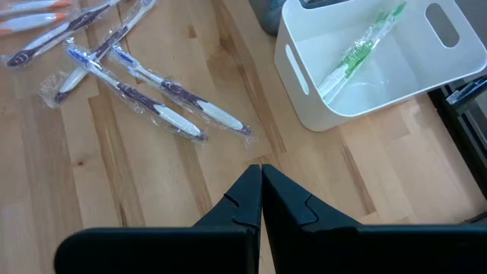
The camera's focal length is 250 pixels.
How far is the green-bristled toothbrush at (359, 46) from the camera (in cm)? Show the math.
True size ≈ 2.3 cm
Edge pixels: (354, 42), (368, 54)
Size in the image = √((368 - 354)² + (54 - 42)²) = 18 px
Depth = focal length × true size / size in the image = 250 × 2.3 / 18 = 31.9 cm
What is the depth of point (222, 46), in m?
0.32
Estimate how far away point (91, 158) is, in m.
0.27
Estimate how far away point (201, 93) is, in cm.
30.0
